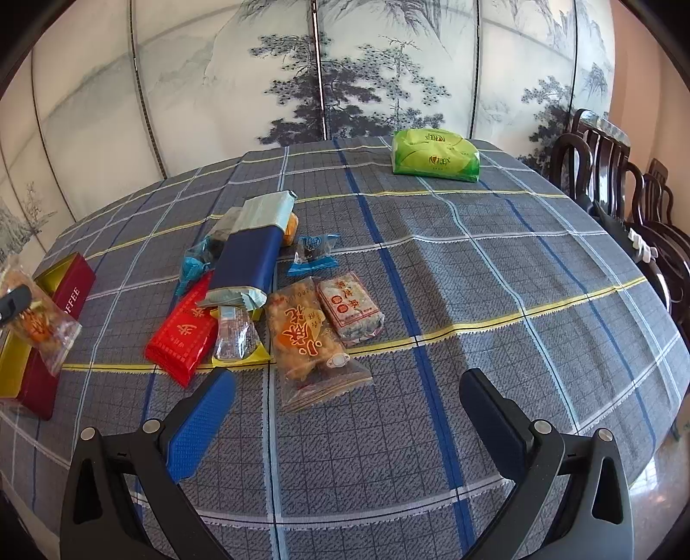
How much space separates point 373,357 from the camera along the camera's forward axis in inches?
6.95

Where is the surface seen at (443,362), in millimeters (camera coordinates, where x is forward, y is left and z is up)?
(169, -67, -49)

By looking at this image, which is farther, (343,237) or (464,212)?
(464,212)

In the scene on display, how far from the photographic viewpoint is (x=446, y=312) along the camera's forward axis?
0.625 feet

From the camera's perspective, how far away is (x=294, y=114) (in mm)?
578

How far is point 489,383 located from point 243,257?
186 millimetres

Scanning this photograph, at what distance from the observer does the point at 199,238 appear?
0.287 meters

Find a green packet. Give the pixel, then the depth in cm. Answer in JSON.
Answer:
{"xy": [436, 157], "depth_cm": 33.8}

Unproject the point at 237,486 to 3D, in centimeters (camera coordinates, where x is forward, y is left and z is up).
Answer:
(11.8, 6.5, -11.7)

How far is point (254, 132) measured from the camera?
0.594 m

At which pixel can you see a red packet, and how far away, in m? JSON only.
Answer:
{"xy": [183, 336], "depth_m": 0.178}

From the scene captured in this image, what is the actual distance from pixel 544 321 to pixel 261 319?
240mm

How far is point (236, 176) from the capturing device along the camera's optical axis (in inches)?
16.39

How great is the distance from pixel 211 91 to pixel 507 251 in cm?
74.4

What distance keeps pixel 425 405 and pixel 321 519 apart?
95 mm

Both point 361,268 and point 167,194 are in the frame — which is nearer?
point 361,268

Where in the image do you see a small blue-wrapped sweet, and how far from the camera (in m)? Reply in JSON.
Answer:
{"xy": [313, 254], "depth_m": 0.225}

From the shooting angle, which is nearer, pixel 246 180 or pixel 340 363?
pixel 340 363

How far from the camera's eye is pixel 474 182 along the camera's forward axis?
14.20 inches

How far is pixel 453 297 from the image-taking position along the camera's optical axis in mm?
203
